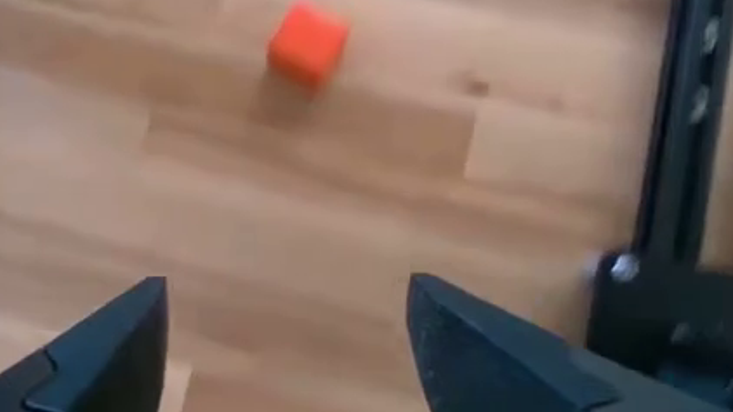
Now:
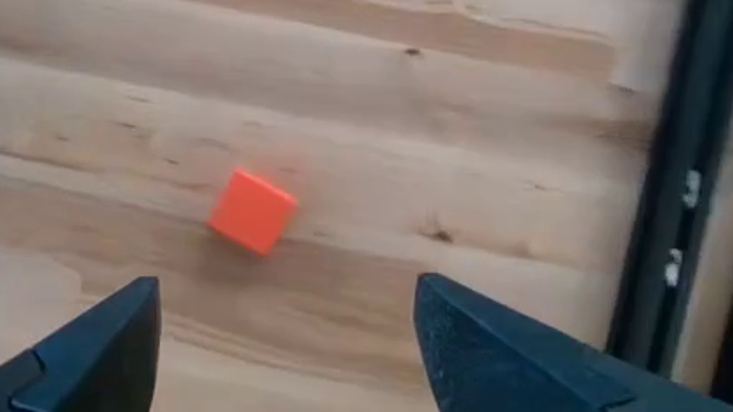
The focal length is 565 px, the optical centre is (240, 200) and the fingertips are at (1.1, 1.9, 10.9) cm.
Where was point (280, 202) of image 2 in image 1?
[333, 30]
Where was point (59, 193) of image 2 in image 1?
[138, 44]
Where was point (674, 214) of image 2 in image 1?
[695, 60]
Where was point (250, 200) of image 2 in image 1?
[305, 26]
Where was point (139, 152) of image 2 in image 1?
[212, 10]
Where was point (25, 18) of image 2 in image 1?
out of view
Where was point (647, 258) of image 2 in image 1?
[673, 102]
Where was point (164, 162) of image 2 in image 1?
[232, 18]
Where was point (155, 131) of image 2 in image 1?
out of view
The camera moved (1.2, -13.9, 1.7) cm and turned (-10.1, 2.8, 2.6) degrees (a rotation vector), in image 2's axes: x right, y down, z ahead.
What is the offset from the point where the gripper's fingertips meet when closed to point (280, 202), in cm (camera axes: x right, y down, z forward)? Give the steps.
Match in image 1: (333, 30)
Lens distortion: small
With the camera's turn undone = (333, 30) rotated by (10.1, -2.8, -2.6) degrees = (300, -88)
Parallax in y = -88 - 202 = -290 px
Pixels from centre = -88 - 200 = -288 px
Depth = (focal length * move down - pixels from centre * move ahead) / parallax = (565 * (-13.9) - (-288) * 1.7) / (-290) = (-7853.5 - (-489.6)) / (-290) = -7363.9 / (-290) = 25.4 cm
Right of the camera = (x - centre x) * depth / focal length = (280 - 240) * 25.4 / 565 = 1.8 cm
Down from the camera = (y - centre y) * depth / focal length = (202 - 200) * 25.4 / 565 = 0.1 cm
Offset = (right, down, depth) - fingertips = (1.8, 0.1, 25.4) - (1.1, 1.9, 10.9) = (0.7, -1.8, 14.5) cm
Would the fingertips close on that exact spot? no
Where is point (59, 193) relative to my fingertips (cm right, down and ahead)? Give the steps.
Match in image 1: (138, 44)
Lens distortion: small
With the camera's turn undone = (138, 44) rotated by (10.1, -2.8, -2.6) degrees = (91, -66)
Parallax in y = -66 - 193 = -259 px
Pixels from centre = -66 - 200 = -266 px
Depth = (focal length * move down - pixels from centre * move ahead) / parallax = (565 * (-13.9) - (-266) * 1.7) / (-259) = (-7853.5 - (-452.2)) / (-259) = -7401.3 / (-259) = 28.6 cm
Right of the camera = (x - centre x) * depth / focal length = (59 - 240) * 28.6 / 565 = -9.2 cm
Down from the camera = (y - centre y) * depth / focal length = (193 - 200) * 28.6 / 565 = -0.4 cm
Offset = (right, down, depth) - fingertips = (-9.2, -0.4, 28.6) - (1.1, 1.9, 10.9) = (-10.3, -2.3, 17.7) cm
Would the fingertips close on that exact spot? no
